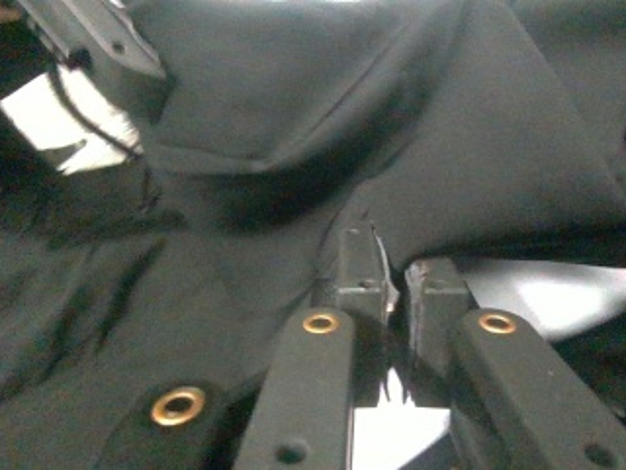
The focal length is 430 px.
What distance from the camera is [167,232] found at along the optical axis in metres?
0.251

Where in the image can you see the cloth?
[474,147]

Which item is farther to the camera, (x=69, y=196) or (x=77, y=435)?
(x=69, y=196)

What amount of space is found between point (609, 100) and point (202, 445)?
180mm

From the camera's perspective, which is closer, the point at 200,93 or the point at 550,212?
the point at 550,212

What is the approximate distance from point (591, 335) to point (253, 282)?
0.124m

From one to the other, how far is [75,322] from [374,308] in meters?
0.198

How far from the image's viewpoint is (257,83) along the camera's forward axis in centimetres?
16.1

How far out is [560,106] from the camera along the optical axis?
121 mm

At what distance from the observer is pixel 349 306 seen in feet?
0.262

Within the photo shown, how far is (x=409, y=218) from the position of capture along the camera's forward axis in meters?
0.128

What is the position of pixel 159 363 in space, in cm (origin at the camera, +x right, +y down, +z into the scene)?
(-7.0, 5.9, 20.0)

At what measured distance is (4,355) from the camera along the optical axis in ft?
0.709

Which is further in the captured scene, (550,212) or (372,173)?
(372,173)

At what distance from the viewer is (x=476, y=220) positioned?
0.391 feet

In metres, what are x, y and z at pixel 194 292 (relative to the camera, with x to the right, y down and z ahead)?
(-0.059, 0.029, 0.218)

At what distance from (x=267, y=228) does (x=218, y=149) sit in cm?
3.7

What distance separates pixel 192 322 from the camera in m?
0.208
